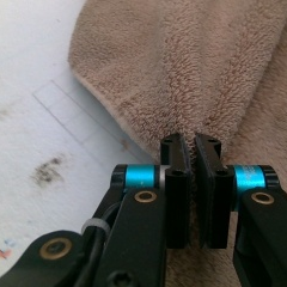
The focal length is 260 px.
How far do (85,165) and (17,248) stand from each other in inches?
2.49

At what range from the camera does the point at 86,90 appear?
218mm

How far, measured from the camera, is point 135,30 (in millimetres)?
193

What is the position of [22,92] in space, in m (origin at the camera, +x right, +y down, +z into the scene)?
(-0.101, -0.043, 0.226)

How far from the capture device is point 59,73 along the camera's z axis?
23.3 centimetres

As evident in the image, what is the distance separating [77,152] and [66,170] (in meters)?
0.01

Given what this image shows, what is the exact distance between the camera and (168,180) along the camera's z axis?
7.9 centimetres

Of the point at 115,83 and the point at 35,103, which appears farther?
the point at 35,103

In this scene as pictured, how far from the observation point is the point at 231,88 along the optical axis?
15.0cm

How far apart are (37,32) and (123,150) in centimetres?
16.9

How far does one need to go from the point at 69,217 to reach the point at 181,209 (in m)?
0.11

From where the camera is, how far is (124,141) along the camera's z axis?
0.619 ft

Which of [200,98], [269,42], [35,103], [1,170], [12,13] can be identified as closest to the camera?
[200,98]

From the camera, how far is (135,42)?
7.45 inches

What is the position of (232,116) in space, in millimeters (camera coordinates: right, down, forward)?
(50, -15, 142)

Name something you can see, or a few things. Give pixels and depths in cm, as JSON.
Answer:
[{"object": "towel", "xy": [280, 90], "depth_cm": 16.9}]

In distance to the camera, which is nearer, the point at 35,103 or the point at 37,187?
the point at 37,187

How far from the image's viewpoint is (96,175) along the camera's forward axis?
0.18m
